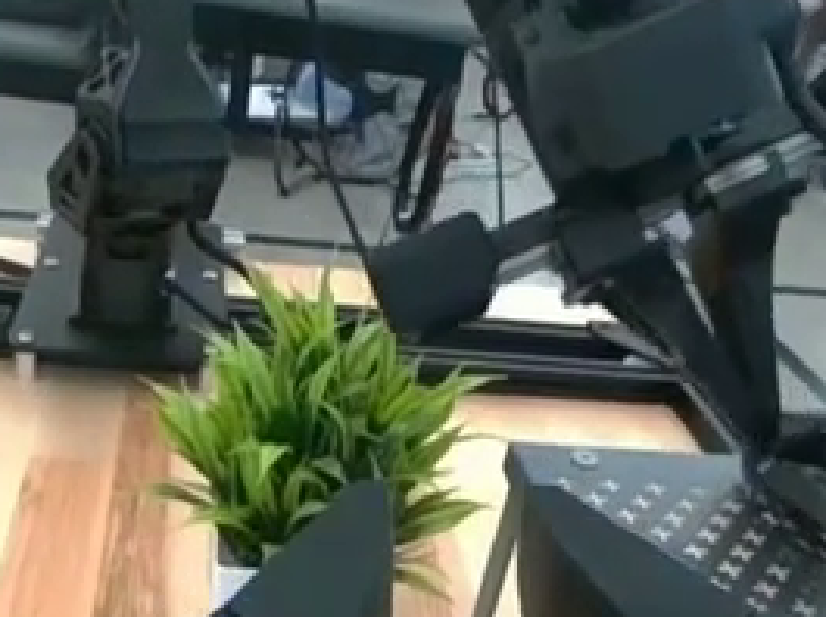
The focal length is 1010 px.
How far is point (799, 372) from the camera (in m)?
2.851
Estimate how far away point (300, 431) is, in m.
0.361
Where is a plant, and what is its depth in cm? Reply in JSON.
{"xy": [313, 419], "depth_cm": 35.7}
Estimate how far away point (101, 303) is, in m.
0.619
